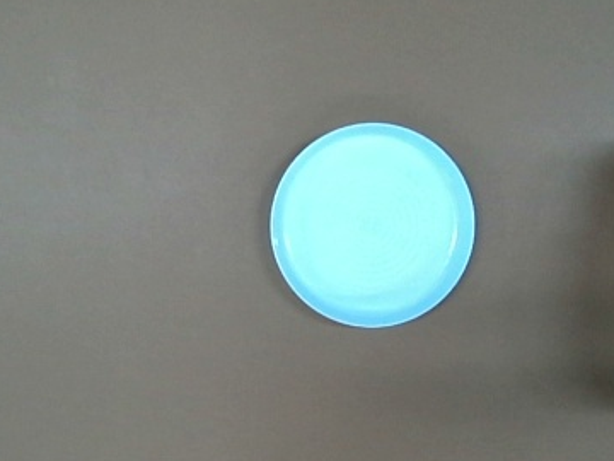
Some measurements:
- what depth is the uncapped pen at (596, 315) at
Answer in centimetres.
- I don't see any uncapped pen in this image.
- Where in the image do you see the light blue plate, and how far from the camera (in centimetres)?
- (370, 226), 61.6 cm
